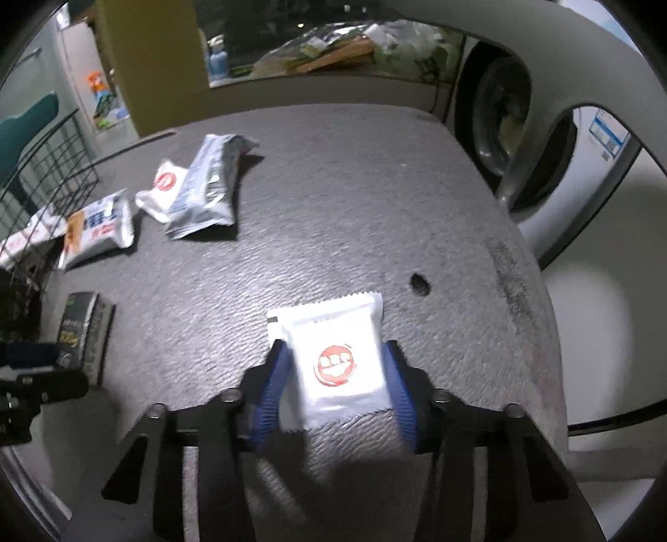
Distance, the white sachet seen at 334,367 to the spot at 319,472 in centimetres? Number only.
6

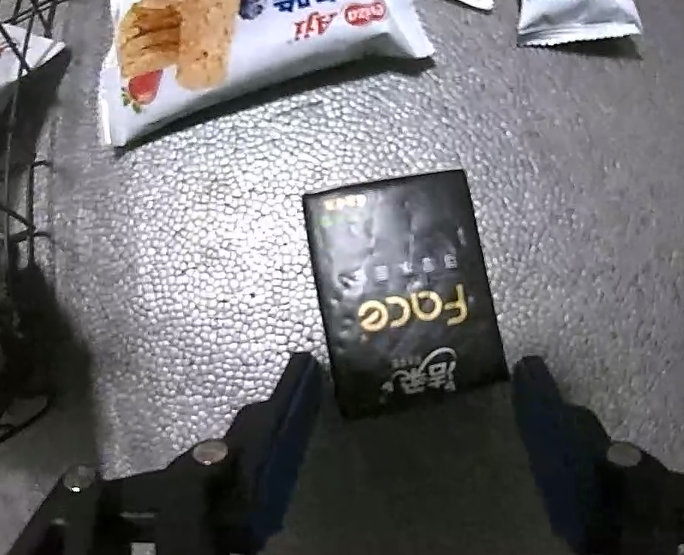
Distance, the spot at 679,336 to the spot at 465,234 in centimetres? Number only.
10

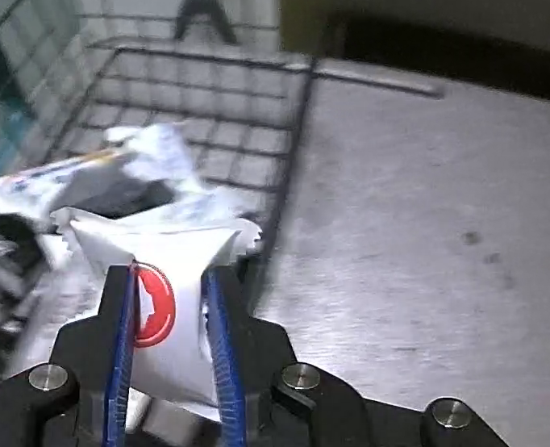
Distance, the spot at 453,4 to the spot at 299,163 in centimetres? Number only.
68

